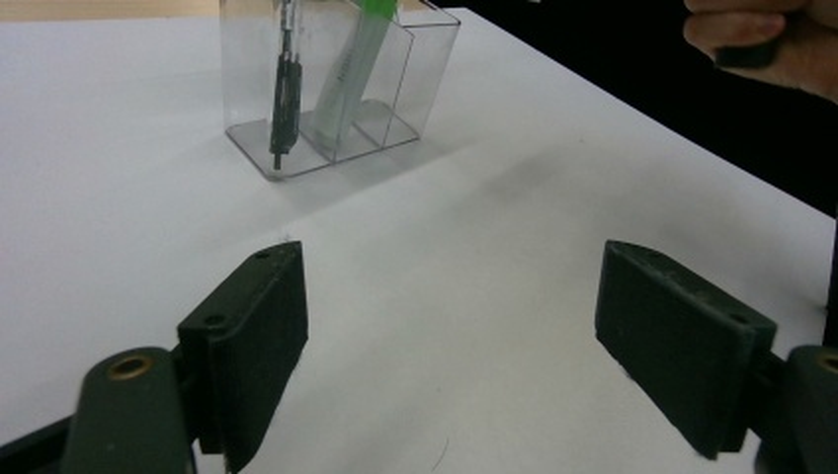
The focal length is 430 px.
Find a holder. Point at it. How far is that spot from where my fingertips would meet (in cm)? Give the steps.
Where the fingertips would meet: pixel (455, 266), depth ≈ 11.4 cm
Holder: pixel (333, 64), depth ≈ 21.3 cm
Ahead = object depth - fingertip depth = 21.3 - 11.4 = 9.9 cm
Right of the fingertips ≈ -5.2 cm
Down from the fingertips ≈ -9.4 cm
Total distance = √(ahead² + right² + down²) = √(9.9² + (-5.2)² + (-9.4)²) = 14.6 cm
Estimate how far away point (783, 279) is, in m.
0.33
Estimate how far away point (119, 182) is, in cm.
21.2
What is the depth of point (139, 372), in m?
0.06
